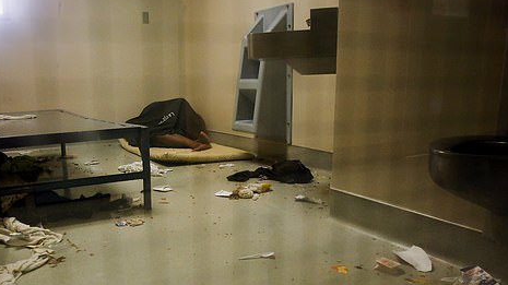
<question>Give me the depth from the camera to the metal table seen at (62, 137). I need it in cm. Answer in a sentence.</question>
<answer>The metal table seen at (62, 137) lies at roughly 280.8 centimeters from the camera.</answer>
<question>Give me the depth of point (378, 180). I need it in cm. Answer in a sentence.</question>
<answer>Point (378, 180) lies at roughly 248.9 centimeters from the camera.</answer>
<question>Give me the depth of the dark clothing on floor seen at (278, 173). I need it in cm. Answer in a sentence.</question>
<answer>The dark clothing on floor seen at (278, 173) lies at roughly 356.2 centimeters from the camera.</answer>
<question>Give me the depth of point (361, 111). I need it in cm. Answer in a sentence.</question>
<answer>Point (361, 111) lies at roughly 251.8 centimeters from the camera.</answer>
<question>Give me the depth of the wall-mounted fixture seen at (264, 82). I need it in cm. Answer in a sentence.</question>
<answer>The wall-mounted fixture seen at (264, 82) lies at roughly 398.2 centimeters from the camera.</answer>
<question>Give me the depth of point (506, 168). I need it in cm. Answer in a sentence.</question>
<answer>Point (506, 168) lies at roughly 171.0 centimeters from the camera.</answer>
